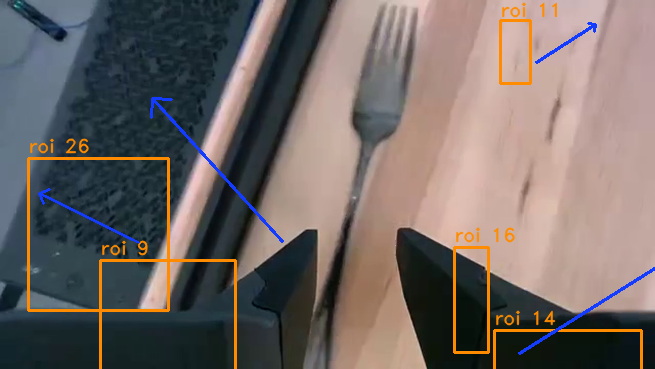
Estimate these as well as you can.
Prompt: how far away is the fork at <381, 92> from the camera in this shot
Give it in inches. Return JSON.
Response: {"value_in": 6.7}

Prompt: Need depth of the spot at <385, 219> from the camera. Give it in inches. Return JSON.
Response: {"value_in": 6.3}

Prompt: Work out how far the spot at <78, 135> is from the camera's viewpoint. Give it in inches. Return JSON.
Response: {"value_in": 17.5}

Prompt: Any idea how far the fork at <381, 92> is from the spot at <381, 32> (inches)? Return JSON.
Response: {"value_in": 1.4}

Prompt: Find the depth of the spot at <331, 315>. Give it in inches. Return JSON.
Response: {"value_in": 6.1}

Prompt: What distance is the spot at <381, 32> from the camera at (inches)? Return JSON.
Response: {"value_in": 6.9}

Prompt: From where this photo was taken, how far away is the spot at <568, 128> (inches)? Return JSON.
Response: {"value_in": 6.2}

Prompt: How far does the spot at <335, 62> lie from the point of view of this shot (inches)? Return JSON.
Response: {"value_in": 7.0}

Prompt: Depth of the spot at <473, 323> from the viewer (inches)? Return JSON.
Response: {"value_in": 2.4}

